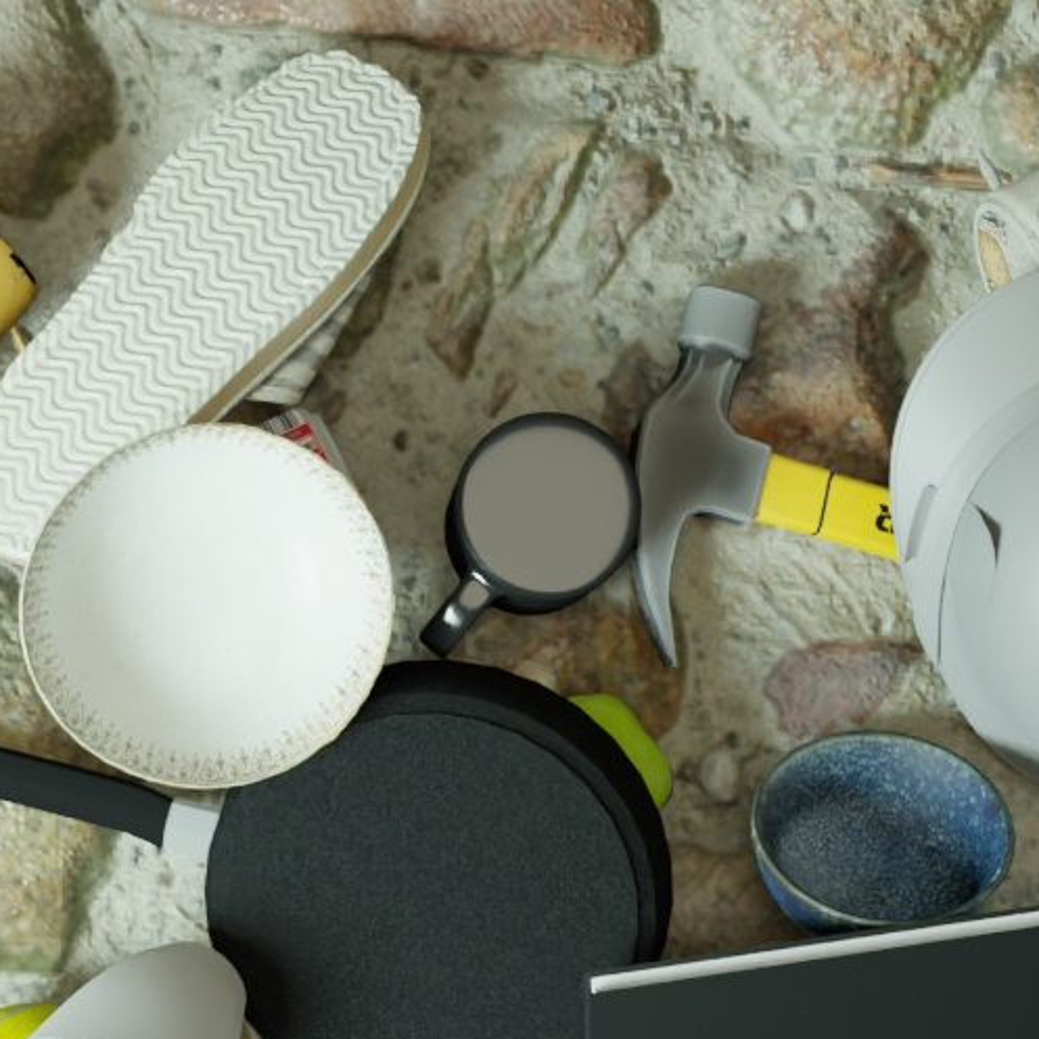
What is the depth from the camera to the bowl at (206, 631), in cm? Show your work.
Opposite edges: (18, 607), (394, 607)
Real size across the line of sight ≈ 15.2 cm
Apparent size = 394 − 18 = 376 px
Focal length ≈ 1920 px
Distance = focal length × real size / apparent size = 1920 × 15.2 / 376 = 77.6 cm
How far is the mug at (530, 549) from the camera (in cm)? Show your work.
Opposite edges: (611, 436), (429, 650)
Real size across the line of sight ≈ 12.2 cm
Apparent size = √((611 − 429)² + (650 − 436)²) = 281 px
Distance = focal length × real size / apparent size = 1920 × 12.2 / 281 = 83.4 cm
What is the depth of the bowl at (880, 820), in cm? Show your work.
Opposite edges: (750, 832), (1013, 832)
Real size across the line of sight ≈ 11.7 cm
Apparent size = 1013 − 750 = 263 px
Distance = focal length × real size / apparent size = 1920 × 11.7 / 263 = 85.4 cm
